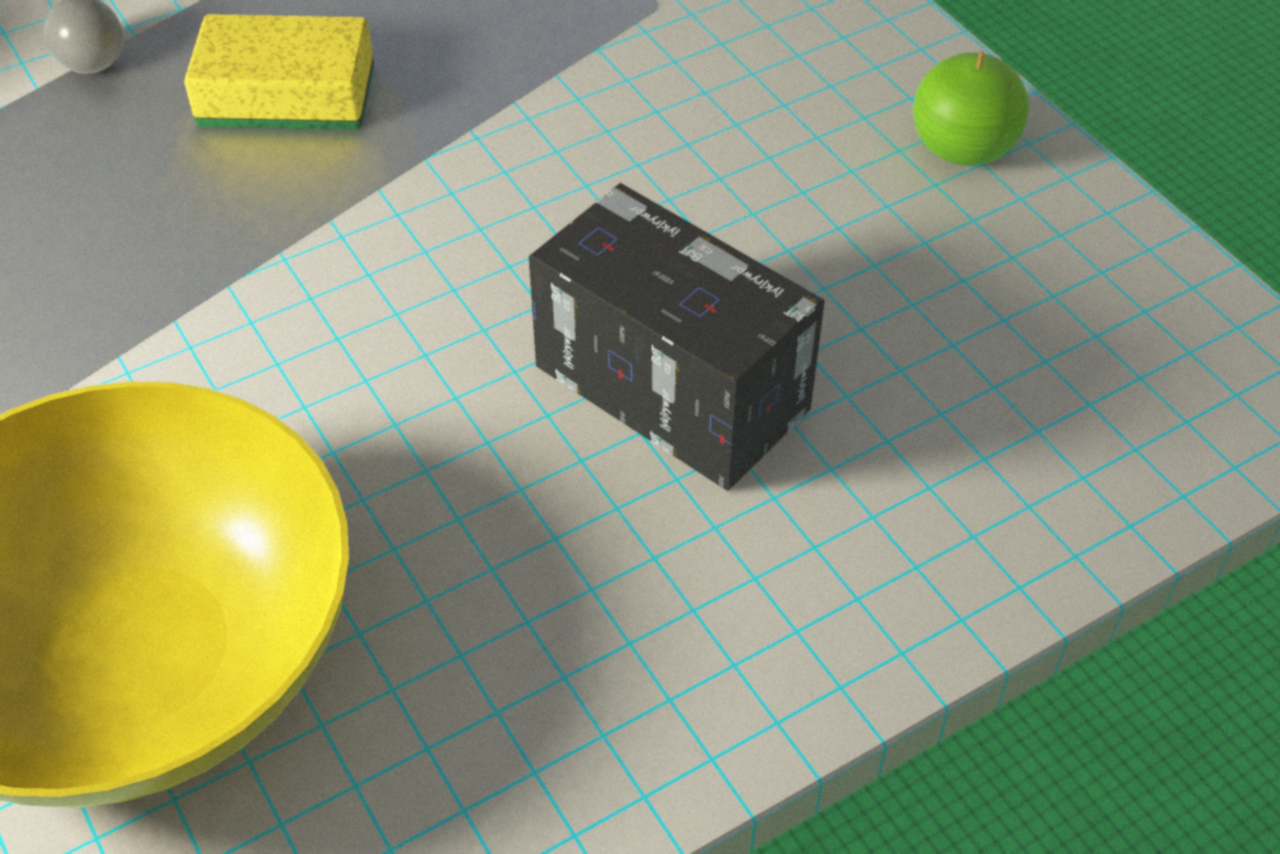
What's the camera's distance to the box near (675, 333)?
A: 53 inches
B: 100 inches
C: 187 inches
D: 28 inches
D
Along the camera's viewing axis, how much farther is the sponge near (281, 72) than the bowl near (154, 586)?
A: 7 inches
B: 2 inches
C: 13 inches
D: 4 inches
A
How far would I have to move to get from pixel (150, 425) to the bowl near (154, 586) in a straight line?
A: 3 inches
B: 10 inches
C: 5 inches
A
